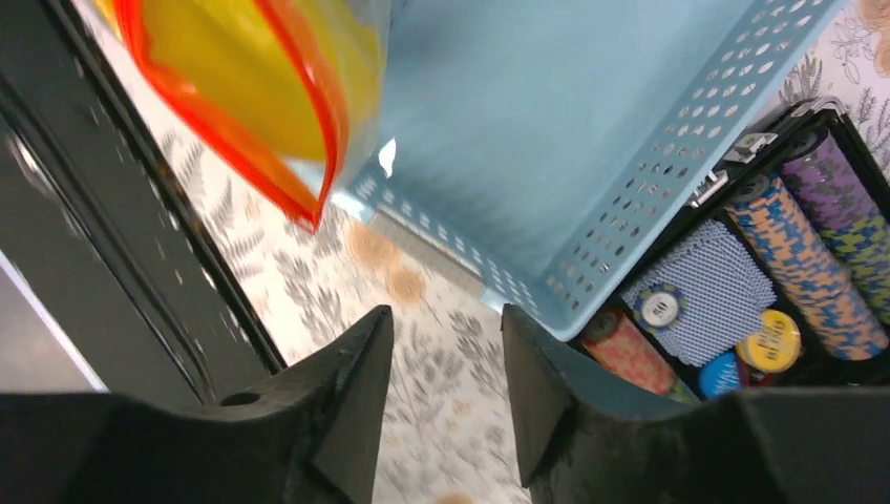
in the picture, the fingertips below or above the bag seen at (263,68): below
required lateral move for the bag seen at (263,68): left
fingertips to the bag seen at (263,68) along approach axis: 1.0 inches
